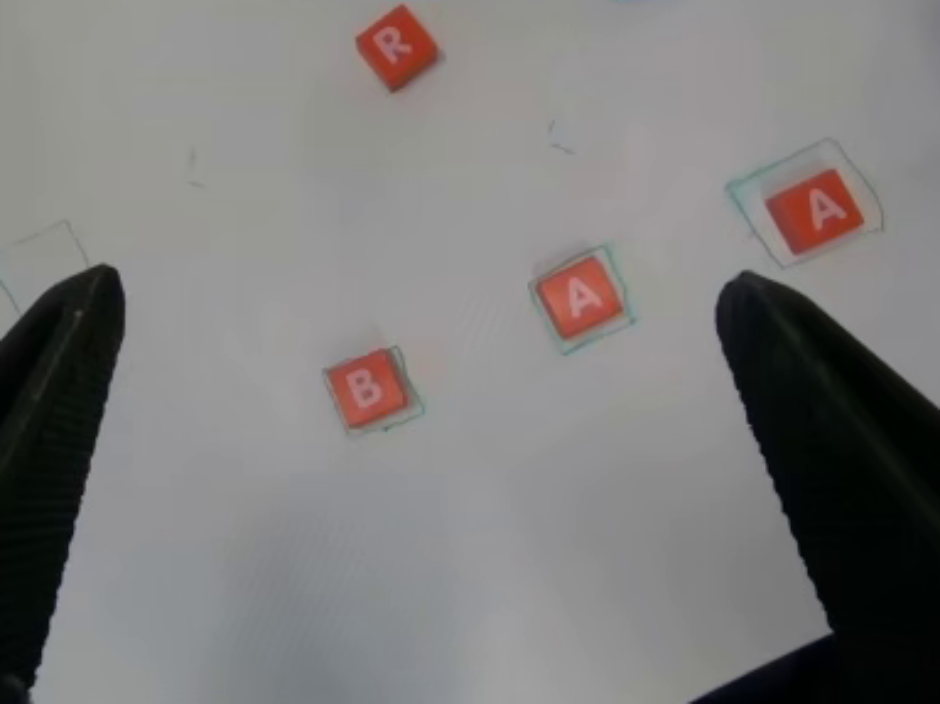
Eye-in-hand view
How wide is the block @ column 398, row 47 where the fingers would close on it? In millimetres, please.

31 millimeters.

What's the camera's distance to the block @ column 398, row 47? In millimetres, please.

391 millimeters.

